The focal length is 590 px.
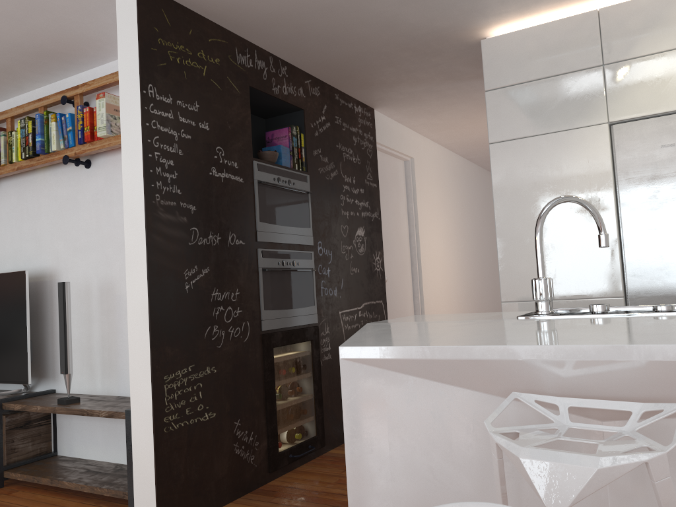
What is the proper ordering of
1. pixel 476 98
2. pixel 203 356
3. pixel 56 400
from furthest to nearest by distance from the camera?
1. pixel 476 98
2. pixel 56 400
3. pixel 203 356

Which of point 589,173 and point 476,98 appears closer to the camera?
point 589,173

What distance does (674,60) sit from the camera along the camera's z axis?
2.93 m

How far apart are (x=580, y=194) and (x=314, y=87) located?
1891mm

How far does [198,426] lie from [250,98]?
1.95 m

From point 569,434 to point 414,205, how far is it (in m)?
4.18

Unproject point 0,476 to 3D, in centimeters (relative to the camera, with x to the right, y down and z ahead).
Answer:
(-197, 130, 341)

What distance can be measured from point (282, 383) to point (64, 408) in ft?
3.88

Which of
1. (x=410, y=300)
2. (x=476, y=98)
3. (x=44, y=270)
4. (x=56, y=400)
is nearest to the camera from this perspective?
(x=56, y=400)

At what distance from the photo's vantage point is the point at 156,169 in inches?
106

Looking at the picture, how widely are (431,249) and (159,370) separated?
359cm

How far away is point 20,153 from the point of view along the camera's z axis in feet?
12.3

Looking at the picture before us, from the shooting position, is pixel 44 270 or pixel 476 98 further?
pixel 476 98

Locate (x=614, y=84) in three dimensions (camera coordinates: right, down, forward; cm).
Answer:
(145, -88, 306)

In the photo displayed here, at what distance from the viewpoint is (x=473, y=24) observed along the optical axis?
132 inches

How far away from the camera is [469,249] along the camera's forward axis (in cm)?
678

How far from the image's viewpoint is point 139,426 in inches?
103

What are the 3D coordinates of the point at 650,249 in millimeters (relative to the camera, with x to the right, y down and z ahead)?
(1586, -18, 2970)

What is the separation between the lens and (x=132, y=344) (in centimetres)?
264

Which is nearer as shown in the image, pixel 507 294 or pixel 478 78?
pixel 507 294

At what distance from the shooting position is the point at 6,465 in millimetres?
3487

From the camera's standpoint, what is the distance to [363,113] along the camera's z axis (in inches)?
183

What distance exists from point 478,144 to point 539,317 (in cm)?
470
